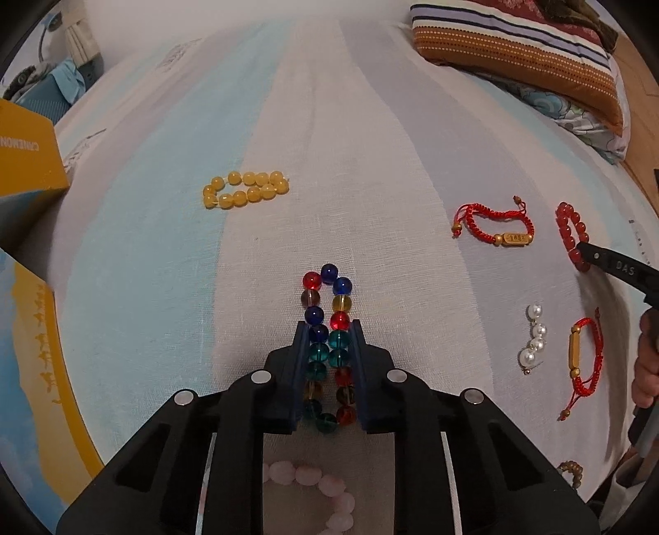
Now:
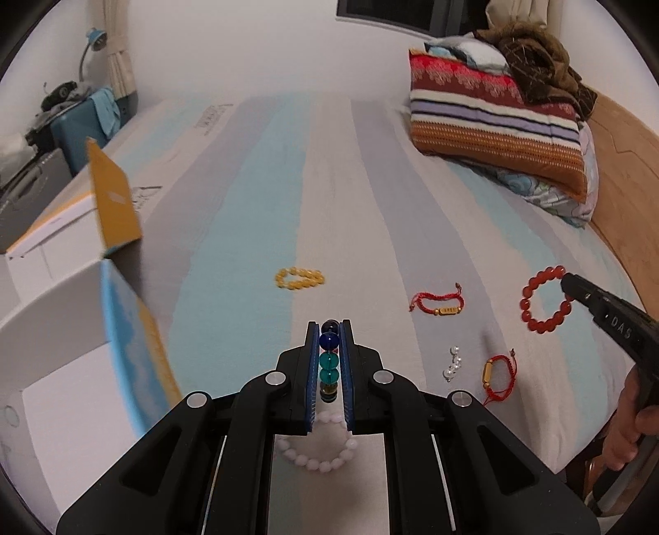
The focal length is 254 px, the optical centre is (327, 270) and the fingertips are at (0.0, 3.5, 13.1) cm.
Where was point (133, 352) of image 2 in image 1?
out of view
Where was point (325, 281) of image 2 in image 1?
[291, 188]
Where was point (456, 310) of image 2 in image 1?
[526, 240]
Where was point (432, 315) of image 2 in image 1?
[491, 245]
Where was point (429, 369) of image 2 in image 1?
[495, 344]
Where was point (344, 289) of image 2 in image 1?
[328, 201]
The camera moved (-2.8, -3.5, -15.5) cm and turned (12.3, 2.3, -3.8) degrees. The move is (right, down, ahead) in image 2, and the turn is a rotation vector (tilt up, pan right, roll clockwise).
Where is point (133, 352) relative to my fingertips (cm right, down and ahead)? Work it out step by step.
Match in image 1: out of view, so can't triangulate
Depth by eye ≈ 15.0 cm
Right of the camera ≈ -15.5 cm
Down from the camera ≈ 6.6 cm
From the fingertips = (right, down, depth) − fingertips = (-15.5, 6.6, 15.0) − (0.0, 3.5, 13.1) = (-15.5, 3.1, 1.9) cm
Between the fingers? no
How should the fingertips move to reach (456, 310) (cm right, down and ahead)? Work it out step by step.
Match in image 1: (526, 240)
Lens distortion: too large to triangulate
Depth by eye ≈ 31.2 cm
Right of the camera ≈ 17.6 cm
Down from the camera ≈ 5.5 cm
From the fingertips = (right, down, depth) − fingertips = (17.6, 5.5, 31.2) − (0.0, 3.5, 13.1) = (17.6, 2.0, 18.1) cm
Between the fingers? no
